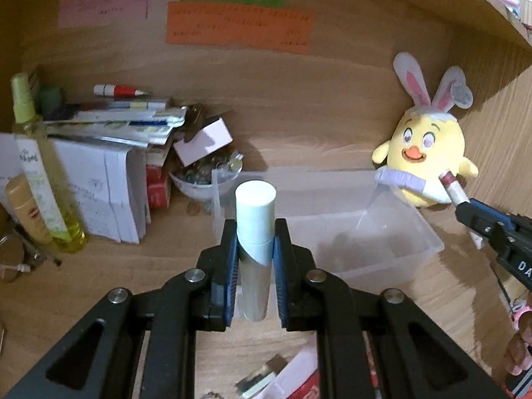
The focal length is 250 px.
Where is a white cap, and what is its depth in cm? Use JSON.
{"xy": [255, 197], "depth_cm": 9.7}
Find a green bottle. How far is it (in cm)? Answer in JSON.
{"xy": [40, 163], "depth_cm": 18.2}
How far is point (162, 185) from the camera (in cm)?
31.0
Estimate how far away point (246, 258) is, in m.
0.105
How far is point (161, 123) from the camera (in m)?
0.267
